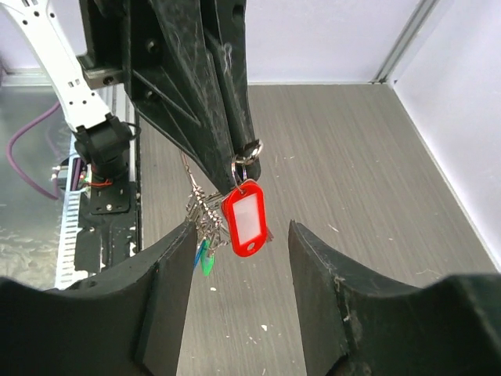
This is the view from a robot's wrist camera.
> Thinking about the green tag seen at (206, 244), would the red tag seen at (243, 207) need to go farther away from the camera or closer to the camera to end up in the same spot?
Farther.
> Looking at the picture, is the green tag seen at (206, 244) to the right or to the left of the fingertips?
Left.
